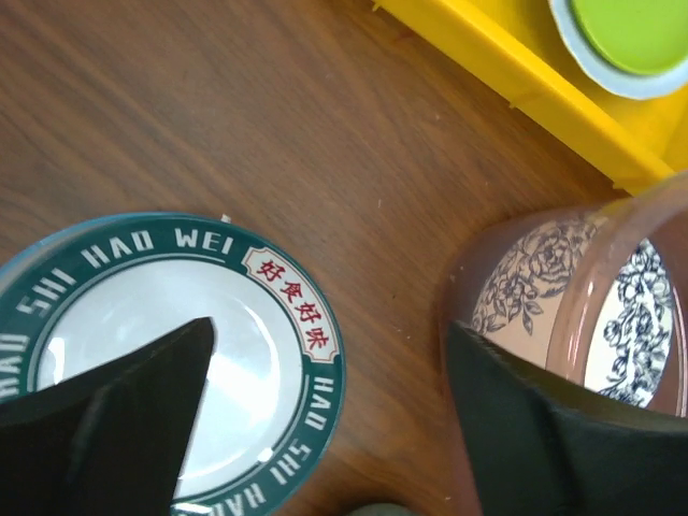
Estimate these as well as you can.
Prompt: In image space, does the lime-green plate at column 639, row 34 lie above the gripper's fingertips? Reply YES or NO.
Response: YES.

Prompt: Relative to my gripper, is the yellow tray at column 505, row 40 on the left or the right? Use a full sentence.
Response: In this image, the yellow tray at column 505, row 40 sits on the gripper's right.

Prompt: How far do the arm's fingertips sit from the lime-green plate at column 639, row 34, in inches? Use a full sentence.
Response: The separation between the fingertips and the lime-green plate at column 639, row 34 measures 13.5 in.

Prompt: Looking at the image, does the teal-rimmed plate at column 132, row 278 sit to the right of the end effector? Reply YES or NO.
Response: NO.

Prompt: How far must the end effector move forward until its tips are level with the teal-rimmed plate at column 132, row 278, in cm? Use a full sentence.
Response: The gripper's remaining advance to be level with the teal-rimmed plate at column 132, row 278 is 7.1 cm.

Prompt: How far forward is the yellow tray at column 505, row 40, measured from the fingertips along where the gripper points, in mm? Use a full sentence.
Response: The along-axis distance from the fingertips to the yellow tray at column 505, row 40 works out to 186 mm.

